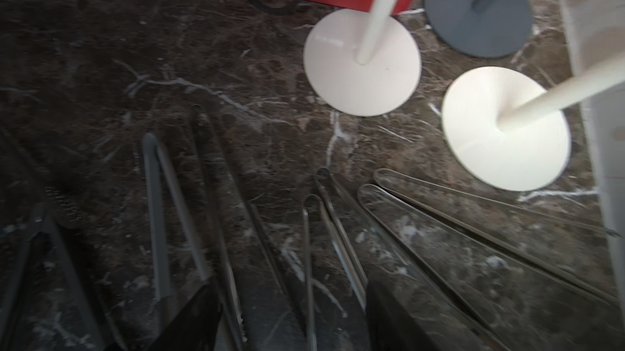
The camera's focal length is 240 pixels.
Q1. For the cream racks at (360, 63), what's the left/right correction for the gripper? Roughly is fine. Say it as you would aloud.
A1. right: eighty millimetres

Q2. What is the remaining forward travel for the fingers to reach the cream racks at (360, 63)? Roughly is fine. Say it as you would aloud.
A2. two hundred forty-three millimetres

